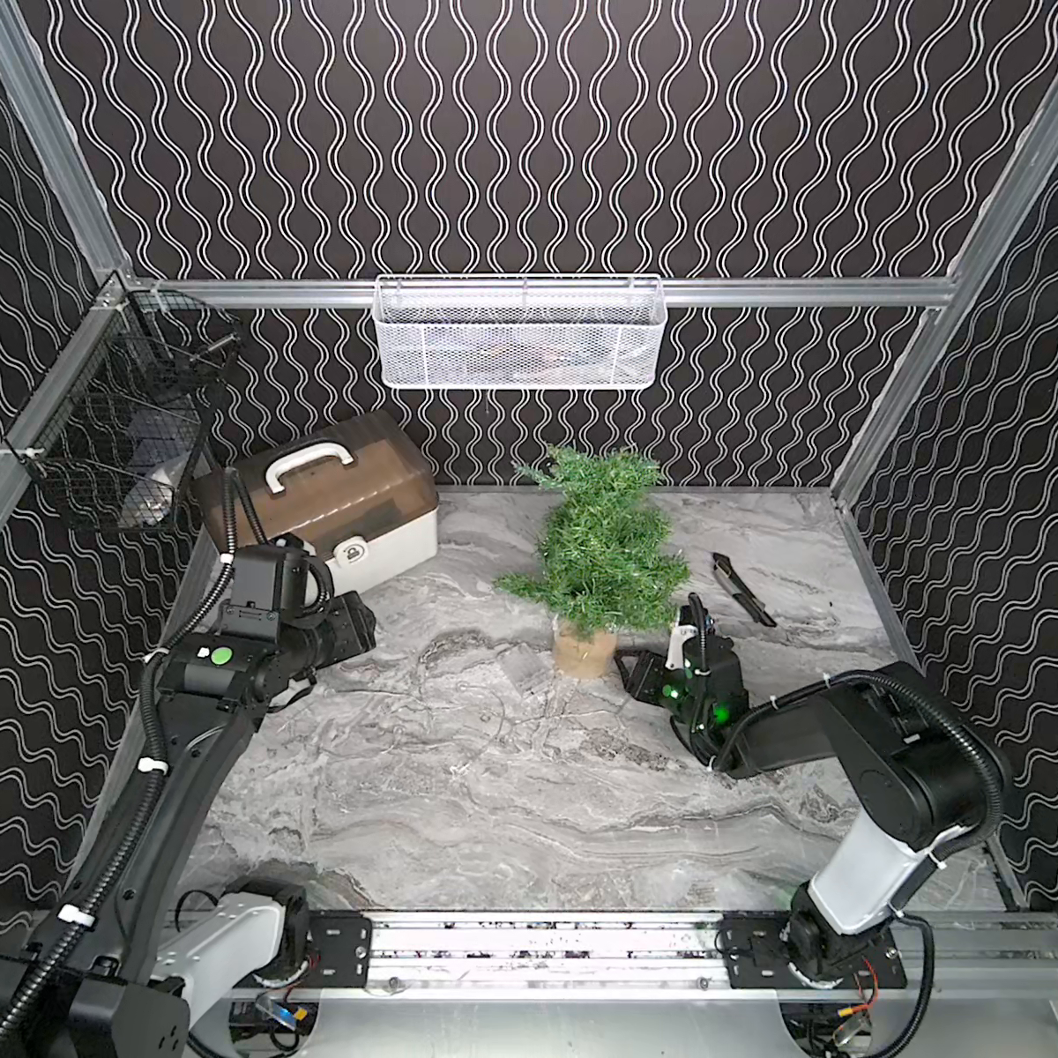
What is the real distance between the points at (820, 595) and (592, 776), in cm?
50.5
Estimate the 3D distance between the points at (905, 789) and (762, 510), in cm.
78.9
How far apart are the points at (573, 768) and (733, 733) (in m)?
0.262
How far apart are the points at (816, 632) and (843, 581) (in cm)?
12.8
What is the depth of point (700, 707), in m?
0.774
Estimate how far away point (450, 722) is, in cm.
93.8
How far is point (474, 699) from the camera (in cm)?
96.6
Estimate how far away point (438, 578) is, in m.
1.099
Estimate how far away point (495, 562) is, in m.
1.123
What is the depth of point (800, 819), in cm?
86.0
